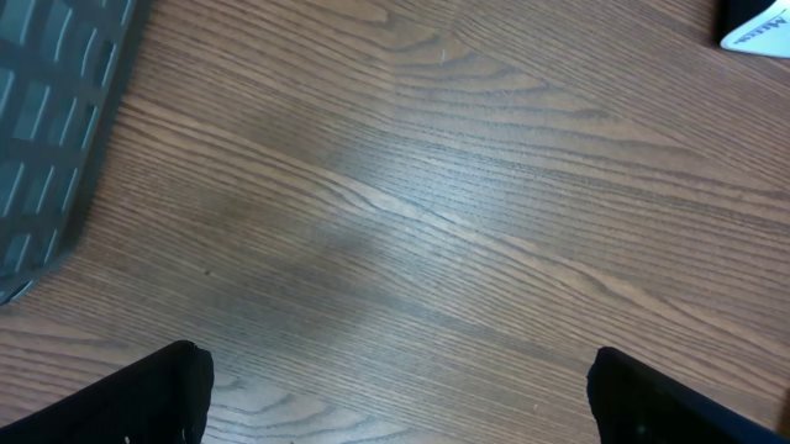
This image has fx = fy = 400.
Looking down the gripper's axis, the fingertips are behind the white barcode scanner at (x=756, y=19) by 0.25 meters.
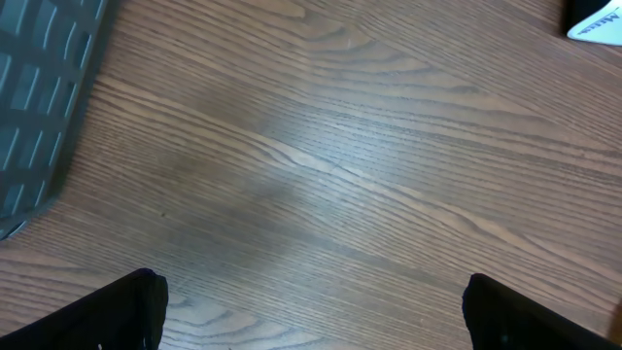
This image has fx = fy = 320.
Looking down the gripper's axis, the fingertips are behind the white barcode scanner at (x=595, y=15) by 0.25 meters.
